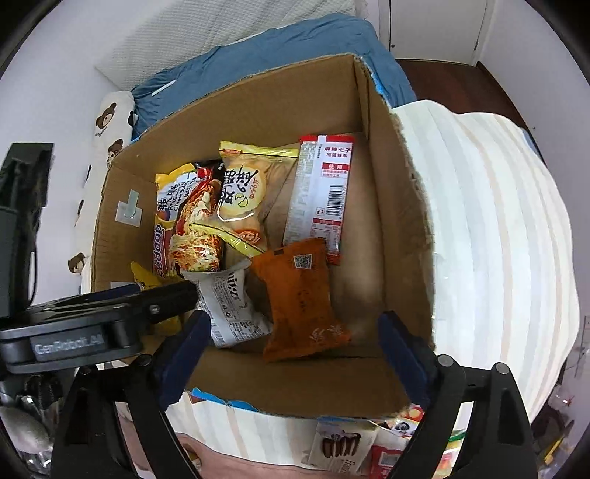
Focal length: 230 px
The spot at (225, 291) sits 20.3cm from the camera.
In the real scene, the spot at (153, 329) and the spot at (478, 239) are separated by 38.6cm, point to point.
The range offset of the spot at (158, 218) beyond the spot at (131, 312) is 17.2cm.
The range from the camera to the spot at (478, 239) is 15.8cm.
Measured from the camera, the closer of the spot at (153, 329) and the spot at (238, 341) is the spot at (238, 341).
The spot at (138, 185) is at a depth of 28.0cm.
